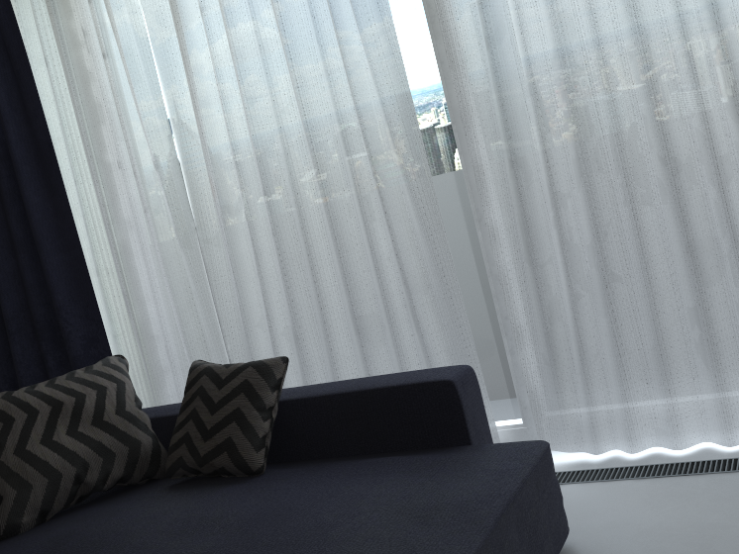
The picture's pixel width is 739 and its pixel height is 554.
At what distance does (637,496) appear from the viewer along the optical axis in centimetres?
269

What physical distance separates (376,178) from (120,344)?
1.55 meters

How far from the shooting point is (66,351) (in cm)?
418

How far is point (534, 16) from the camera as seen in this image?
9.58 feet

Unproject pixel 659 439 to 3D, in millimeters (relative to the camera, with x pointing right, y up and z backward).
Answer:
(992, -556, -3001)

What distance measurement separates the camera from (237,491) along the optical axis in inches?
103

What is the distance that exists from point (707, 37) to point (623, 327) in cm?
99

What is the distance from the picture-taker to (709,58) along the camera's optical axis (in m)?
2.70

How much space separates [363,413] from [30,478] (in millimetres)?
1061

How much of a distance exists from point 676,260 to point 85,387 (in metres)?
2.03

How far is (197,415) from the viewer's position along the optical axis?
2.89 meters

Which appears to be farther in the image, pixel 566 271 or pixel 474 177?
pixel 474 177

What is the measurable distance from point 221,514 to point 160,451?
70 cm

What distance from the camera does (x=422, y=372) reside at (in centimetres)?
277

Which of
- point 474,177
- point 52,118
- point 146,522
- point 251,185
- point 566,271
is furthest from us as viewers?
point 52,118

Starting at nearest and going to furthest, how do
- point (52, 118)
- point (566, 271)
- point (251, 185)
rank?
1. point (566, 271)
2. point (251, 185)
3. point (52, 118)

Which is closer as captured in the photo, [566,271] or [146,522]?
[146,522]

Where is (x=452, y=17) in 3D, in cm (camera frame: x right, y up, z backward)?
(29, 91, -300)

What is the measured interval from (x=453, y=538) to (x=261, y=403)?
989mm

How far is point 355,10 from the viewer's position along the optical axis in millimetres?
3195

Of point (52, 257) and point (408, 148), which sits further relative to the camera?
point (52, 257)

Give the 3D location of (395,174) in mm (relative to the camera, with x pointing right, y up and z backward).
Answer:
(100, 390, -3308)

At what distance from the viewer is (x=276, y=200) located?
352 cm
